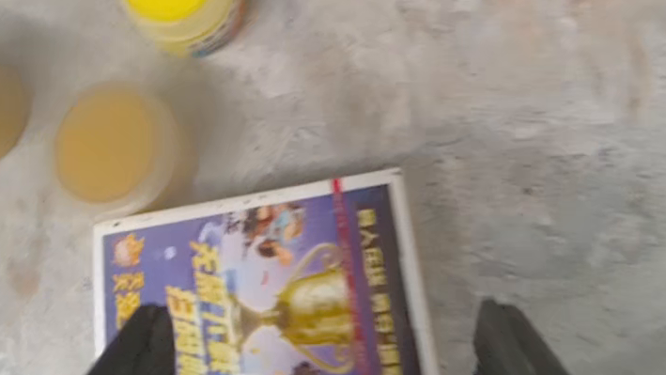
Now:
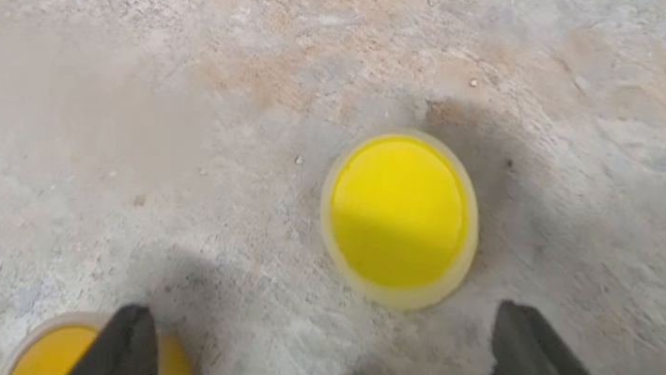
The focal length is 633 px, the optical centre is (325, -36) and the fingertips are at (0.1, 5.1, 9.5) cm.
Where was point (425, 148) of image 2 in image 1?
out of view
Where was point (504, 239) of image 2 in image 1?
[266, 14]
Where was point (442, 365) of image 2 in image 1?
[209, 93]
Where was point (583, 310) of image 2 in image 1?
[310, 61]
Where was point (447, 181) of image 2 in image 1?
out of view
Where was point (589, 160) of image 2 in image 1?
out of view
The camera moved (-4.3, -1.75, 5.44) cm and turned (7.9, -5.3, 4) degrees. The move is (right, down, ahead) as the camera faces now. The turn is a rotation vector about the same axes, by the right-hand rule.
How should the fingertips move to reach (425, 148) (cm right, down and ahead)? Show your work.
Match in image 1: out of view, so can't triangulate
Estimated depth ≈ 13.8 cm
Right of the camera ≈ 2.2 cm
Down from the camera ≈ 3.7 cm
From the fingertips = (right, down, depth) - fingertips = (2.2, 3.7, 13.8) - (0.1, 5.1, 9.5) = (2.1, -1.4, 4.3) cm
Would closing now pinch that exact spot? no
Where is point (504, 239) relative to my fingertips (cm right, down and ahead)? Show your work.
Match in image 1: (266, 14)
Lens distortion: small
Corrected for the turn = (266, 14) rotated by (-7.9, 5.3, -4) degrees = (331, 105)
Shift in x = 331 - 504 = -173 px
Pixels from centre = 331 - 325 = 6 px
Depth = (focal length · move right - pixels from centre · move ahead) / shift = (633 · (-4.3) - 6 · 5.44) / (-173) = (-2721.9 - 32.64) / (-173) = -2754.54 / (-173) = 15.9 cm
Right of the camera ≈ 4.5 cm
Down from the camera ≈ 6.4 cm
From the fingertips = (right, down, depth) - fingertips = (4.5, 6.4, 15.9) - (0.1, 5.1, 9.5) = (4.4, 1.3, 6.4) cm
Would closing now pinch that exact spot? no
